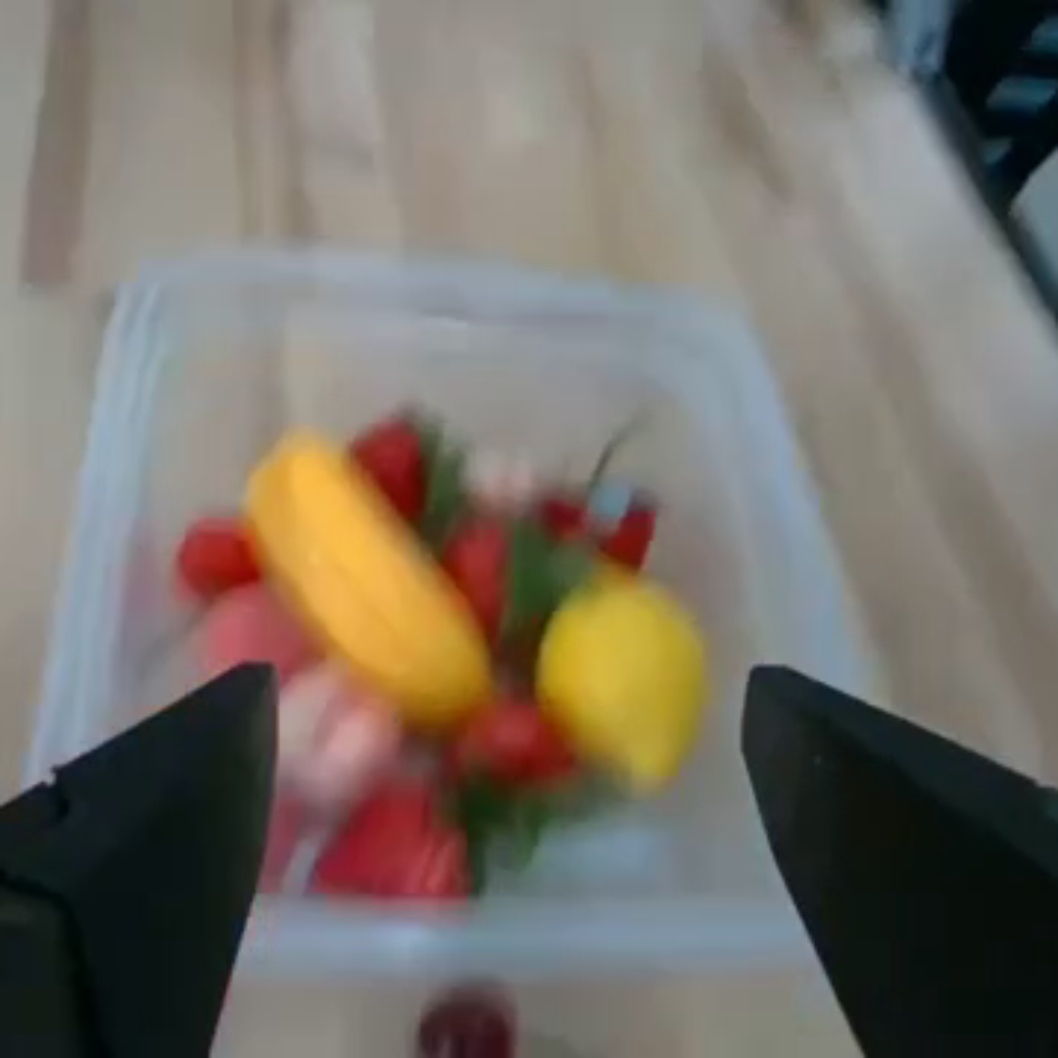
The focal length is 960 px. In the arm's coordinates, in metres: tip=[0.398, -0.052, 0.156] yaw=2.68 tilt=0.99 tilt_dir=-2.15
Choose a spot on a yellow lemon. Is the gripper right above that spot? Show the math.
Yellow lemon: pixel (624, 674)
Going straight down, the gripper lands at: (370, 976)
Offset right in the picture ≈ 0.054 m
Offset up in the picture ≈ 0.062 m
Picture right, in the arm's axes = (cos(yaw), sin(yaw)) = (cos(2.68), sin(2.68)) = (-0.895, 0.445)
Picture up, in the arm's axes = (-sin(yaw), cos(yaw)) = (-0.445, -0.895)
Move = offset right · picture right + offset up · picture up = 0.054 · (-0.895, 0.445) + 0.062 · (-0.445, -0.895) = (-0.076, -0.031) m
Goal = tip + move = (0.398, -0.052) + (-0.076, -0.031) = (0.322, -0.083) m
Length of the move = √((-0.076)² + (-0.031)²) = 0.082 m
Lined up (within 0.02 m)? 0.082 ≥ 0.02, so no
